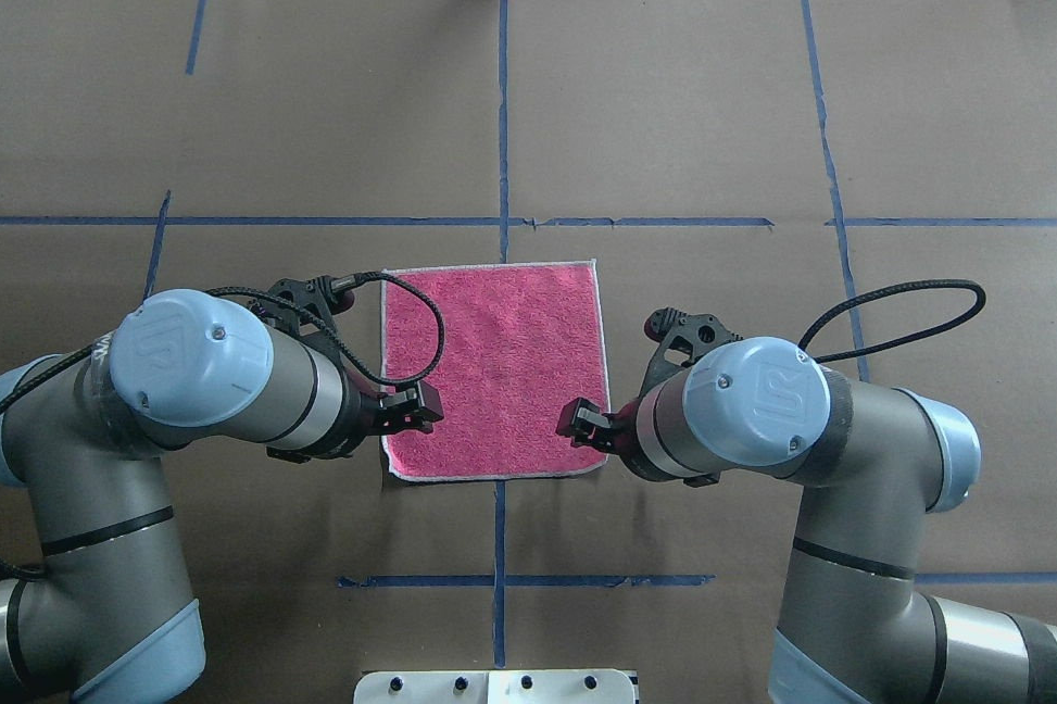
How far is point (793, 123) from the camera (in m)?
0.948
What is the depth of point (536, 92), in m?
0.965
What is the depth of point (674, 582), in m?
0.758
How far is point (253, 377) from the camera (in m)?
0.439
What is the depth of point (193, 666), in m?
0.466
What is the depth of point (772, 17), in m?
1.005
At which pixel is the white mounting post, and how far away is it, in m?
(494, 686), 0.690 m
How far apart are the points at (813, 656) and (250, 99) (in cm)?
85.7
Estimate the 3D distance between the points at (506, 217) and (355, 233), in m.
0.179
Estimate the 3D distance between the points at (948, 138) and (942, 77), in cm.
9.7
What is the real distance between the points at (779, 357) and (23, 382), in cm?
45.3
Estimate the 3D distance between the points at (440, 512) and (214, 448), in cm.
24.7
